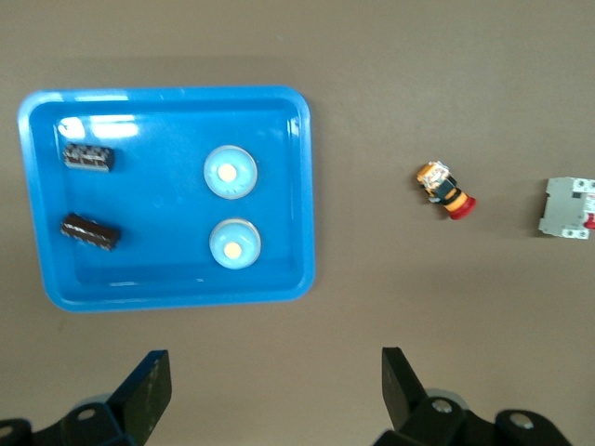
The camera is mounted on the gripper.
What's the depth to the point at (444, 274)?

Its depth is about 0.501 m.

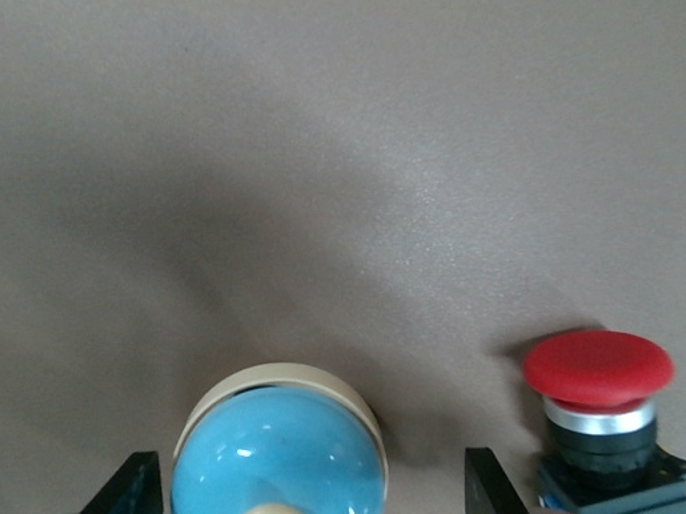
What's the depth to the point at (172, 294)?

Its depth is about 0.151 m.

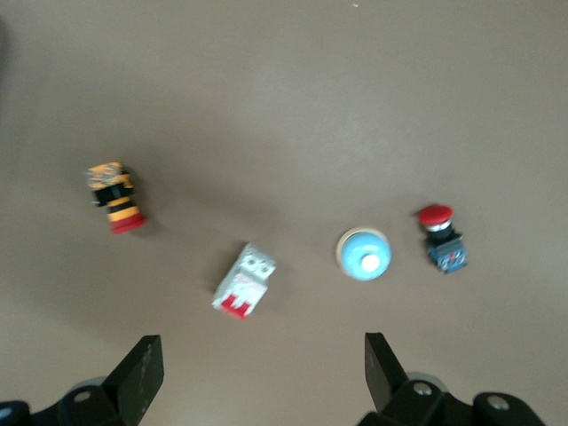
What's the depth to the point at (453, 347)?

Its depth is about 0.474 m.

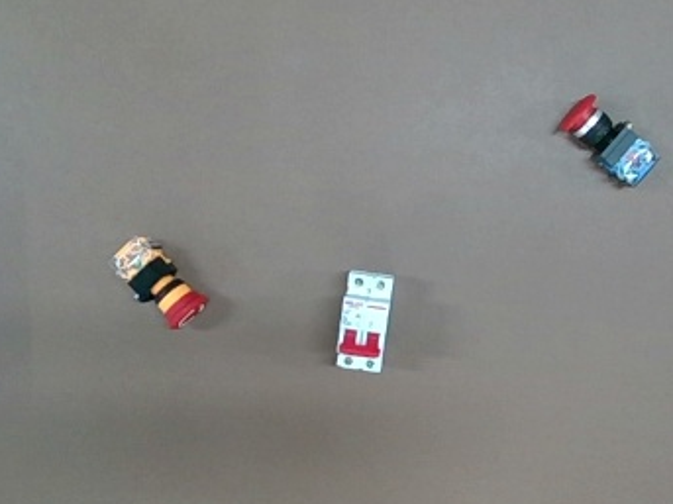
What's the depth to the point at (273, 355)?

Its depth is about 0.657 m.

